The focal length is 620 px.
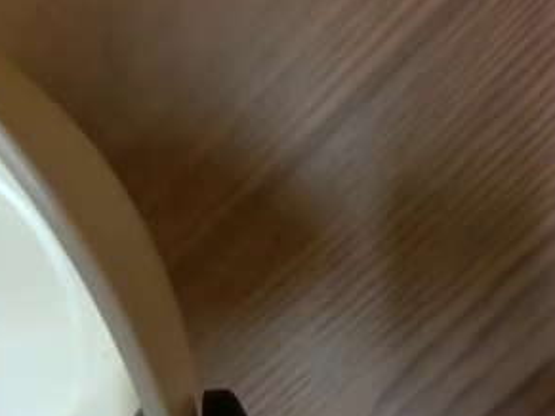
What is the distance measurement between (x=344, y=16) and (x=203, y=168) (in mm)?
79

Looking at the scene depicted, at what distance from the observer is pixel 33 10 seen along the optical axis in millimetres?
252

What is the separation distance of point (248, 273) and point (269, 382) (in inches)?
1.74

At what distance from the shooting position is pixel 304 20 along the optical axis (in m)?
0.239

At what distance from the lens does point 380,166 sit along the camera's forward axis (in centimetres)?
23.9

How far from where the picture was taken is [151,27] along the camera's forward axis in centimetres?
24.7

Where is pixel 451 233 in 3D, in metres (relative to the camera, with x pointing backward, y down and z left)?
(-0.238, 0.009, -0.062)

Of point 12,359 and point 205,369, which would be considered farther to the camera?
point 205,369

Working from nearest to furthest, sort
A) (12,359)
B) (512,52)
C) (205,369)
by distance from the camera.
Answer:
1. (12,359)
2. (512,52)
3. (205,369)

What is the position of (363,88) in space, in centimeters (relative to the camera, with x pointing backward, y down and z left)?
(-23.8, -4.5, -3.1)

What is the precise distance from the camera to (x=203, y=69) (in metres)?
0.245

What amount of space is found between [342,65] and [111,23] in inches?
3.77

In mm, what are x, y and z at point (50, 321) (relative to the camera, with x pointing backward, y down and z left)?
(-145, 28, 55)

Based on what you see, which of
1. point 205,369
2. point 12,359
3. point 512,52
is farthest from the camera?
point 205,369

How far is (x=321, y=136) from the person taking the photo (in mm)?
241

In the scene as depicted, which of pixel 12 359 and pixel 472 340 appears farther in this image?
pixel 472 340

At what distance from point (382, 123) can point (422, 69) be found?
2.4cm

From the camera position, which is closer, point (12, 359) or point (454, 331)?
point (12, 359)

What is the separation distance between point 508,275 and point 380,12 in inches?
4.18

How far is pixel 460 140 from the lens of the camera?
0.235 m

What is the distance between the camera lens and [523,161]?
233 mm

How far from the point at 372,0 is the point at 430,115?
0.047 meters

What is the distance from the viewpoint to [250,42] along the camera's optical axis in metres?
0.242
